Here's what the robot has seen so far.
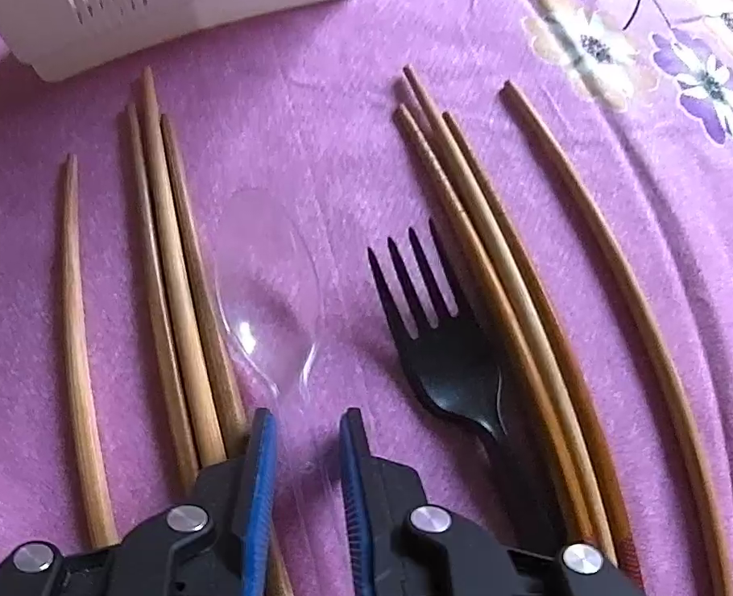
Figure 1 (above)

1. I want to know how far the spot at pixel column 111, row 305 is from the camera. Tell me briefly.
I'd say 13.4 cm.
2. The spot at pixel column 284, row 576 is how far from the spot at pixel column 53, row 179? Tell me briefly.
roughly 14.8 cm
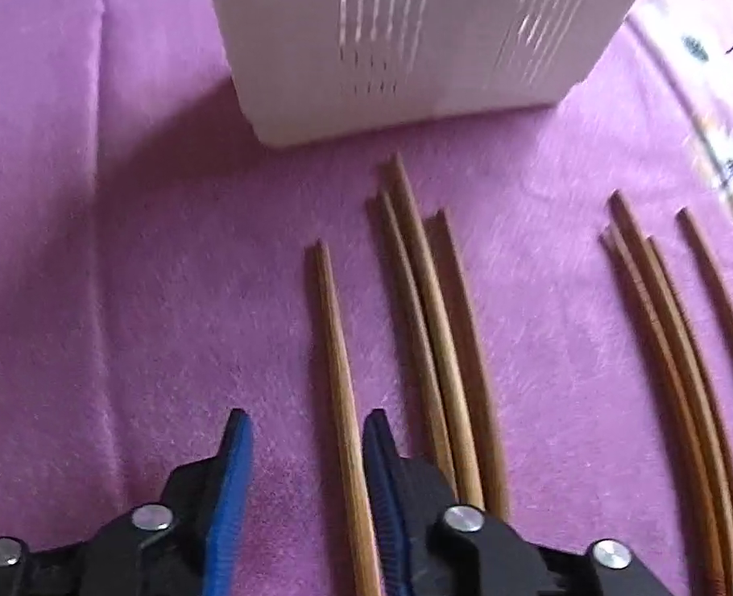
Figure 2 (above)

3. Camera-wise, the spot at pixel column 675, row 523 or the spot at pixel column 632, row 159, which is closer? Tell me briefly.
Going with the spot at pixel column 675, row 523.
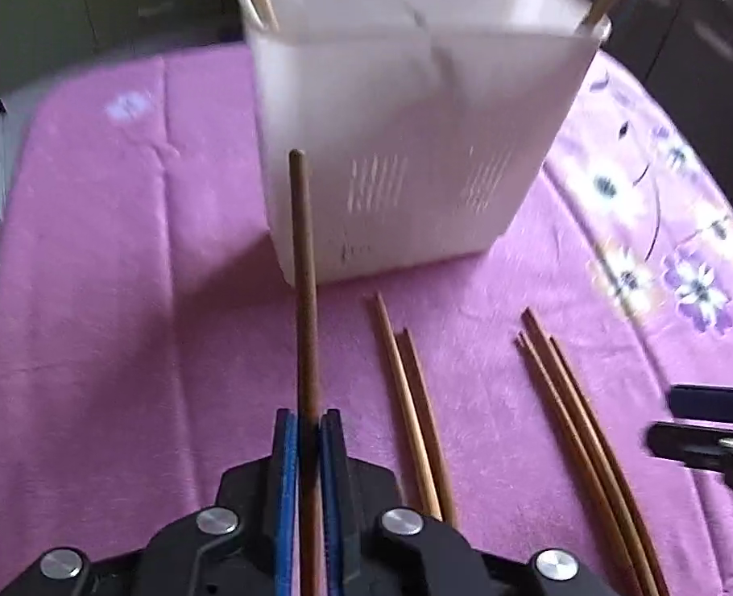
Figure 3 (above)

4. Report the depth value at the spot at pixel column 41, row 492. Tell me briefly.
It's 19.6 cm away.
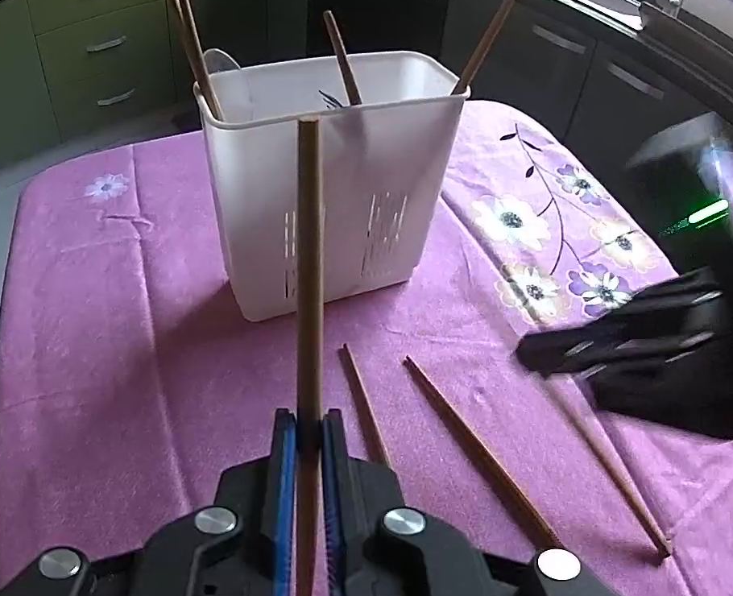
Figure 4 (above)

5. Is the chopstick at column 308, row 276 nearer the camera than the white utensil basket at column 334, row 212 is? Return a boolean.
True
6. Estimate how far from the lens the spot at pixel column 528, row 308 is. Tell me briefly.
Roughly 38.1 cm.
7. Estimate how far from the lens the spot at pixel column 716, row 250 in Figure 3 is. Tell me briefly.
Roughly 34.1 cm.
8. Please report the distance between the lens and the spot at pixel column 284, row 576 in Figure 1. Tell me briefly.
About 11.9 cm from the camera.
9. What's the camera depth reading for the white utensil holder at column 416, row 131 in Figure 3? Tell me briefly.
About 19.0 cm.
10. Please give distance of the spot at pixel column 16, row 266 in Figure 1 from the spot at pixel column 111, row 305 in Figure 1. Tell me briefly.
It's about 4.1 cm.
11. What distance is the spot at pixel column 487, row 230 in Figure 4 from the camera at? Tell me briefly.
I'd say 43.3 cm.
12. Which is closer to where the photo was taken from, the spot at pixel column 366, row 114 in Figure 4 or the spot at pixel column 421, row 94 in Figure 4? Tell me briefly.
Closer: the spot at pixel column 366, row 114 in Figure 4
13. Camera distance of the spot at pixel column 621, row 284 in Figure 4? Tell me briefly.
That's 41.3 cm.
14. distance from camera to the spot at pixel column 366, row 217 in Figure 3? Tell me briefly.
23.3 cm, roughly.
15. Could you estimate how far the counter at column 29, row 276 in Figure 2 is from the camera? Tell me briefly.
15.2 cm from the camera.
